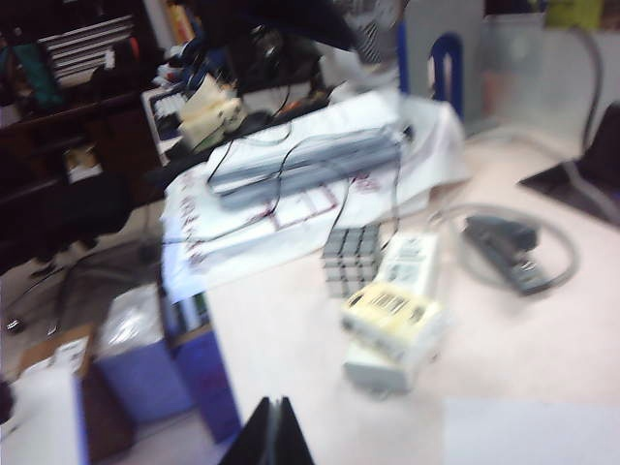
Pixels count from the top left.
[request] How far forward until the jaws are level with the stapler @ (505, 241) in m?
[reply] 0.322
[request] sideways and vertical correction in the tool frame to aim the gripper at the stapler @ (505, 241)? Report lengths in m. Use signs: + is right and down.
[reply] +0.196, +0.164
